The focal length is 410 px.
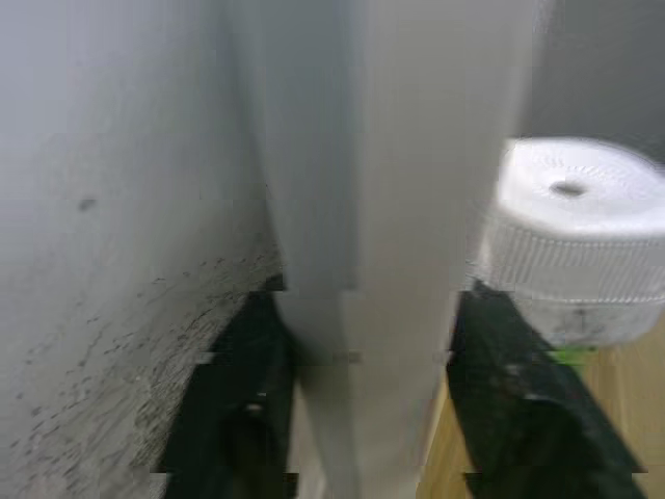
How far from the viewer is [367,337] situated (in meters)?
0.064

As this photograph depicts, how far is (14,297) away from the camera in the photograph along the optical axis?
6.6 centimetres

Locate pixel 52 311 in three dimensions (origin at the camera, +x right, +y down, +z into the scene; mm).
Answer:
(-50, 11, 72)

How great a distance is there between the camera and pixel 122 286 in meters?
0.083

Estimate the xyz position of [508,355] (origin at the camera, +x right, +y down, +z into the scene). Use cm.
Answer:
(2.7, 1.6, 6.3)

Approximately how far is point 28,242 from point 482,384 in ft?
0.254

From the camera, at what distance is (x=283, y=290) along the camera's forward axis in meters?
0.070

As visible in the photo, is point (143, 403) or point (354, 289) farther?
point (143, 403)

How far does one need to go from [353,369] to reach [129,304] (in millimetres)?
50

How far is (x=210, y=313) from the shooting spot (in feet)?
0.345

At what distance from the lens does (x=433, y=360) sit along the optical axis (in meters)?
0.070

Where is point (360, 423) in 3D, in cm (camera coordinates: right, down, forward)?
(0.5, 3.5, 8.1)

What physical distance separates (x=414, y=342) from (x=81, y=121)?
6.6cm

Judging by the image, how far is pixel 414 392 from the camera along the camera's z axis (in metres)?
0.075

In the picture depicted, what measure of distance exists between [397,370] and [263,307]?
0.085 feet

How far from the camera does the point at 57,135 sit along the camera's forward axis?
0.065 meters

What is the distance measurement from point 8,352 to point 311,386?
5.2cm

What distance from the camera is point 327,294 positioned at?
61 mm

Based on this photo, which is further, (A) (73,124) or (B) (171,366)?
(B) (171,366)
